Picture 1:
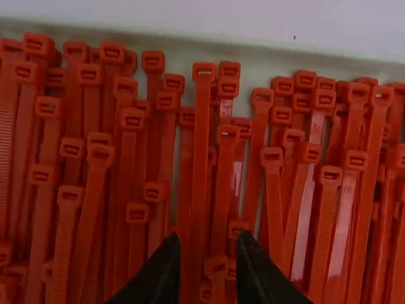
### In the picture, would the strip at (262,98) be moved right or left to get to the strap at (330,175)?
right

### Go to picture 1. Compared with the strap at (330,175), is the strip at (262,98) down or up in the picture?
up

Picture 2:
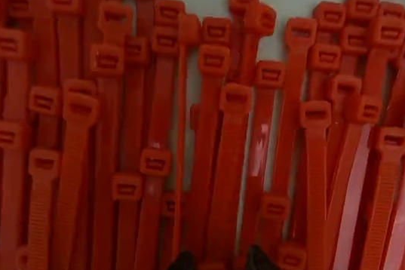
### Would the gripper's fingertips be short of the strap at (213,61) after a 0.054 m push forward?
no

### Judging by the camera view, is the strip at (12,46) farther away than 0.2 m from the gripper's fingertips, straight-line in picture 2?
no

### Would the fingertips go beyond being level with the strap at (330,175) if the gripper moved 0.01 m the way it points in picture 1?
no

